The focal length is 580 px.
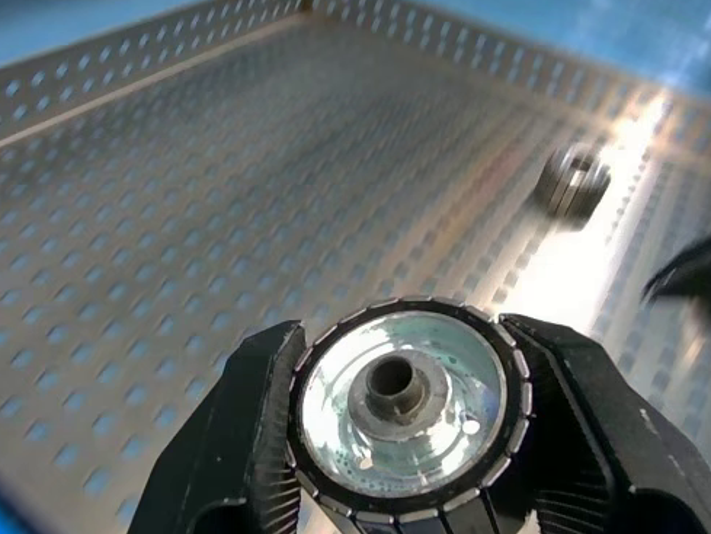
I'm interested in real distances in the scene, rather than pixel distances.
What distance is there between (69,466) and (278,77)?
287 mm

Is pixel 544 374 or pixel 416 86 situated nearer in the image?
pixel 544 374

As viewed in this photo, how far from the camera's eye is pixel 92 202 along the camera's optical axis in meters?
0.28

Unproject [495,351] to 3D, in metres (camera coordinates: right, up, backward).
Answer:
(0.021, -0.013, -0.086)

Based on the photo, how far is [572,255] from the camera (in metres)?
0.30

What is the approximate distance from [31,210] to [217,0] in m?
0.23

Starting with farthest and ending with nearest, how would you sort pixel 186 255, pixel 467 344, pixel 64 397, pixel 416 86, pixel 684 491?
1. pixel 416 86
2. pixel 186 255
3. pixel 64 397
4. pixel 467 344
5. pixel 684 491

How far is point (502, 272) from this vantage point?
28.6 centimetres

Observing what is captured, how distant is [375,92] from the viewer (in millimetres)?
397

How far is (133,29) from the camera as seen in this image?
1.203 feet

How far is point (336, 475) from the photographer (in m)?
0.08

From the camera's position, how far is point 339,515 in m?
0.08

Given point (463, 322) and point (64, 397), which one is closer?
point (463, 322)

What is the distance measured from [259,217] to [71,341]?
0.11m

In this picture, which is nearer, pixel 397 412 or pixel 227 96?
pixel 397 412

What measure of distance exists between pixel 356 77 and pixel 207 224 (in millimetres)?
187

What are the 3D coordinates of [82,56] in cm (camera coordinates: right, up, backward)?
(-16.8, 12.9, -34.5)

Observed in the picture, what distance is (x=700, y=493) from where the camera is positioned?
6.2 centimetres

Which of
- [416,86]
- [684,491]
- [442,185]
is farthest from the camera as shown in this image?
[416,86]

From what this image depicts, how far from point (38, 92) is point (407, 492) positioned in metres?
0.34

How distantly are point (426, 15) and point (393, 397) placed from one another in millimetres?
422

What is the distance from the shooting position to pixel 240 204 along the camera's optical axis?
0.967 feet

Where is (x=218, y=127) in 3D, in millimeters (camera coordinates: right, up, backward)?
(-82, 84, -341)
